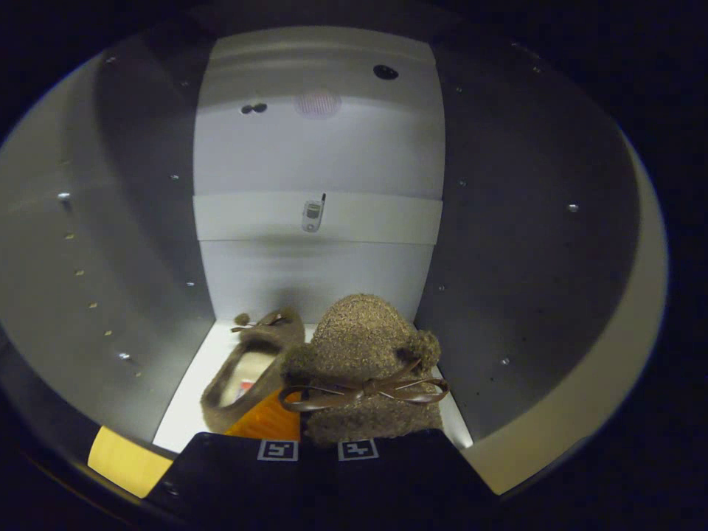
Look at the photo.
Operator: Tell me the distance between the cabinet floor at [185, 413] and the open shoe cabinet at [316, 154]. [mm]
Robot: 399
Operator: Does the open shoe cabinet at [316, 154] lie farther from the camera than the cabinet floor at [185, 413]? Reply YES or NO.
Robot: YES
Operator: Using depth, how far is the mobile phone at [312, 215] from the surface at [259, 120] in mm?
Robot: 170
Operator: Can you tell how far the mobile phone at [312, 215] is from the camera in mm?
Robot: 310
Operator: between the surface at [494, 317] and the surface at [342, 125] which is further from camera
Robot: surface at [342, 125]
